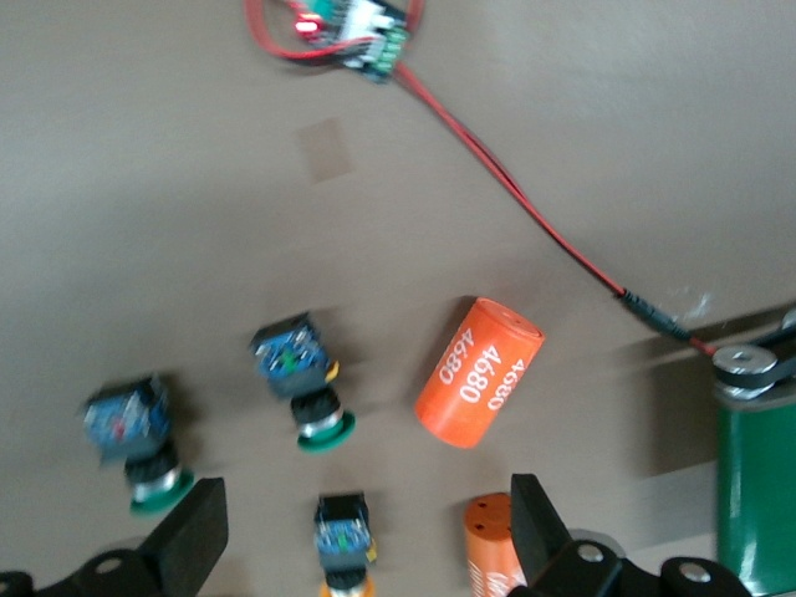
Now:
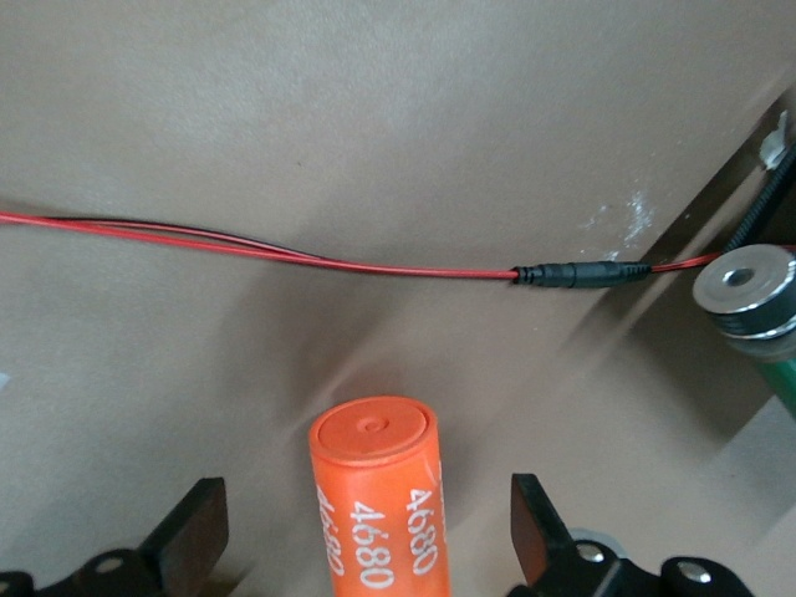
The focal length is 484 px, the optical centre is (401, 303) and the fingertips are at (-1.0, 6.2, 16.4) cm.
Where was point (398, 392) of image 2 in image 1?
[519, 313]
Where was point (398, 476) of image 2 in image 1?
[520, 347]
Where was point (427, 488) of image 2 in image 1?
[524, 364]
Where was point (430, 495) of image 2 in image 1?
[522, 370]
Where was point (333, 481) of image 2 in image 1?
[485, 328]
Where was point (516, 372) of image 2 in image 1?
[581, 347]
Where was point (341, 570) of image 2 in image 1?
[449, 380]
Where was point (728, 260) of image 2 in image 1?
[741, 348]
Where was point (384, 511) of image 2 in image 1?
[502, 359]
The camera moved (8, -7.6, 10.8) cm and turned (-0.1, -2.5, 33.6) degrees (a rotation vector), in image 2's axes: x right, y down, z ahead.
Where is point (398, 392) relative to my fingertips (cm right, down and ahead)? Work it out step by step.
Same point in image 1: (519, 313)
Lens distortion: small
Without the rotation = (519, 313) rotated by (0.1, 2.5, -33.6) degrees = (526, 239)
Parallax in y = 239 - 392 = -153 px
Pixels from centre = 239 - 303 = -64 px
Depth = (focal length * move down - pixels from centre * move ahead) / parallax = (484 * (-7.6) - (-64) * 10.8) / (-153) = (-3678.4 - (-691.2)) / (-153) = -2987.2 / (-153) = 19.5 cm
Right of the camera = (x - centre x) * depth / focal length = (398 - 401) * 19.5 / 484 = -0.1 cm
Down from the camera = (y - centre y) * depth / focal length = (392 - 303) * 19.5 / 484 = 3.6 cm
Offset = (right, down, depth) - fingertips = (-0.1, 3.6, 19.5) - (-1.0, 6.2, 16.4) = (0.9, -2.6, 3.1) cm
Would the fingertips close on that exact spot? no
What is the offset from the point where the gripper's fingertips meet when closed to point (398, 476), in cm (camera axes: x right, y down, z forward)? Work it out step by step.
Same point in image 1: (520, 347)
Lens distortion: small
Without the rotation = (520, 347) rotated by (0.1, 2.5, -33.6) degrees = (546, 267)
Parallax in y = 267 - 476 = -209 px
Pixels from centre = 267 - 303 = -36 px
Depth = (focal length * move down - pixels from centre * move ahead) / parallax = (484 * (-7.6) - (-36) * 10.8) / (-209) = (-3678.4 - (-388.8)) / (-209) = -3289.6 / (-209) = 15.7 cm
Right of the camera = (x - centre x) * depth / focal length = (398 - 401) * 15.7 / 484 = -0.1 cm
Down from the camera = (y - centre y) * depth / focal length = (476 - 303) * 15.7 / 484 = 5.6 cm
Offset = (right, down, depth) - fingertips = (-0.1, 5.6, 15.7) - (-1.0, 6.2, 16.4) = (0.9, -0.6, -0.7) cm
Would the fingertips close on that exact spot? yes
